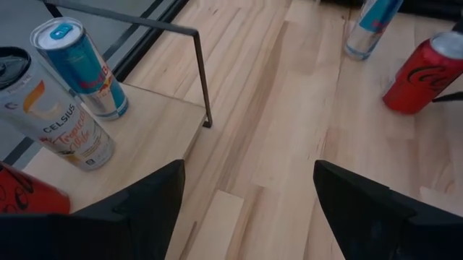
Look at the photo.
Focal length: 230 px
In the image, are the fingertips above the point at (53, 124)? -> No.
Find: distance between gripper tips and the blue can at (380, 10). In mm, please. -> 424mm in a straight line.
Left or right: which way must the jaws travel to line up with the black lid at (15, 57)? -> That's left.
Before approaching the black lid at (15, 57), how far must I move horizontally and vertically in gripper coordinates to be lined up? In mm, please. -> Shift 197mm to the left and 48mm up.
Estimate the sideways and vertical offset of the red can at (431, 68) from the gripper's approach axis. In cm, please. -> Move the gripper 25.8cm to the right and 2.9cm up.
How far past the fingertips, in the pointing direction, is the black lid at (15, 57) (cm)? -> About 11.1cm, forward only.
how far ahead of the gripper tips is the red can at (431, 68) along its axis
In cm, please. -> 22.9cm more.
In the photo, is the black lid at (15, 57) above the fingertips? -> Yes.
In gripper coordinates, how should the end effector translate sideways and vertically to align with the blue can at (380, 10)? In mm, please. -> Shift 233mm to the right and 114mm up.
